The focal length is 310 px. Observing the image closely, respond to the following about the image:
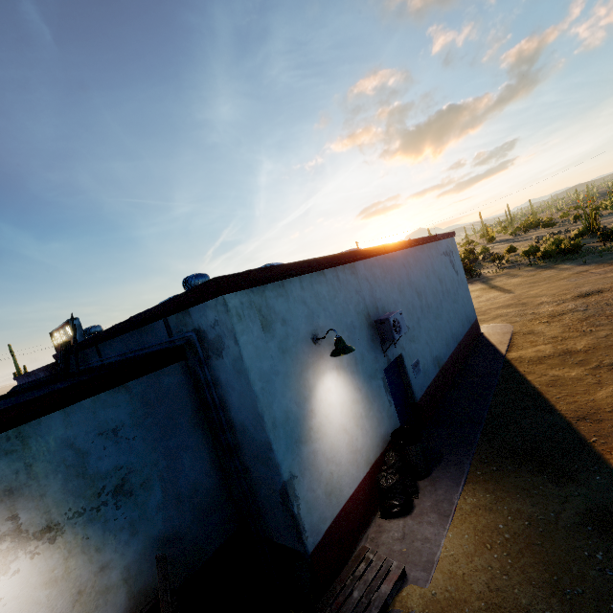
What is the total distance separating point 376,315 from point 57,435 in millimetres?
6230

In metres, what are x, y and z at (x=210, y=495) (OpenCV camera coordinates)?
(-1.64, 3.23, 5.23)

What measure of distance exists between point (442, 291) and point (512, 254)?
40967mm

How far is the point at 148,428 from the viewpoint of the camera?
4738mm

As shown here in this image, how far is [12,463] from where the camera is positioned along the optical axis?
3604 millimetres

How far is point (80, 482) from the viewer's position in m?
4.02

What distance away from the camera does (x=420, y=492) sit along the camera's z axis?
609cm

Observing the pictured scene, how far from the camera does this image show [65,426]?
4.02 m

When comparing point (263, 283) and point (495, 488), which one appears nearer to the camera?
point (263, 283)

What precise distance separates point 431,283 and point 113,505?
10.3 m

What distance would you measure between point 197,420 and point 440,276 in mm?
10033

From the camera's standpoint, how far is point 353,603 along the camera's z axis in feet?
14.1

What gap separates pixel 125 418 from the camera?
454 cm

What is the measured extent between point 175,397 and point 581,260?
32.5 metres

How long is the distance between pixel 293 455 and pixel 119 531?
2.56 metres

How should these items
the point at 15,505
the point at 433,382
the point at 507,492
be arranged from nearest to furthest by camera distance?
1. the point at 15,505
2. the point at 507,492
3. the point at 433,382

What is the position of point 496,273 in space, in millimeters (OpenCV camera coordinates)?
(19695, -3423, 31750)

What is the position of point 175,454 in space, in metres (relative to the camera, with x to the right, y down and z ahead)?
(-2.11, 2.39, 4.95)

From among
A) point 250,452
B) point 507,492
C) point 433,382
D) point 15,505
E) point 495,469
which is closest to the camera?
point 15,505

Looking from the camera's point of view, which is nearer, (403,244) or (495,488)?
(495,488)

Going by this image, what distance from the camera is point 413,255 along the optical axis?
10117 millimetres

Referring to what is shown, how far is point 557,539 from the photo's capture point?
4.46 meters

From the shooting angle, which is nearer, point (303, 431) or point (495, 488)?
point (303, 431)
